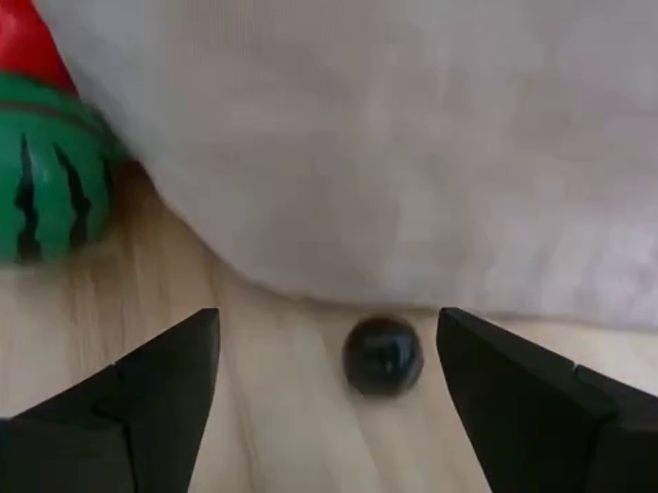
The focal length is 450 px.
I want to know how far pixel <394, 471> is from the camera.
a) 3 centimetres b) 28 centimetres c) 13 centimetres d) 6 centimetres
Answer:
c)
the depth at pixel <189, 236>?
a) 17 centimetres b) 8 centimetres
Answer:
a)
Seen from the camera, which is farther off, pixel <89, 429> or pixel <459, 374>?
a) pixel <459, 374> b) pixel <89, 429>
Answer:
a)
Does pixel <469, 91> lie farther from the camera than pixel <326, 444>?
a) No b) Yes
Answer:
a)
